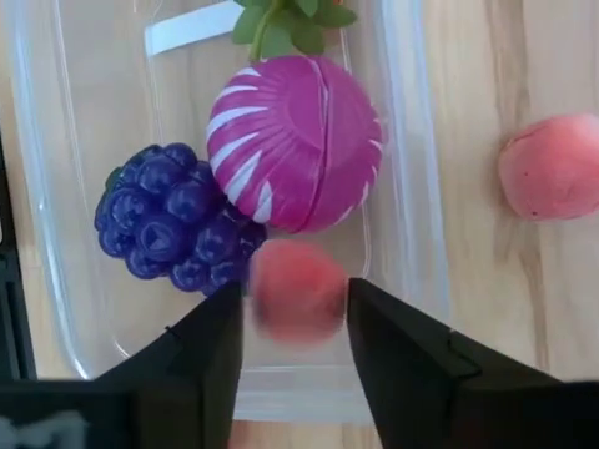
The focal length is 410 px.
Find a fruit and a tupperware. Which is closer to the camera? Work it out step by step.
Fruit: at (570, 164), depth ≈ 10.4 cm
Tupperware: at (124, 62), depth ≈ 17.7 cm
Compare the depths: 10.4 < 17.7
Closer: fruit
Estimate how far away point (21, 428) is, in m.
0.036
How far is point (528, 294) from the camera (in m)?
0.134
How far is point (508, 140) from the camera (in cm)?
13.1
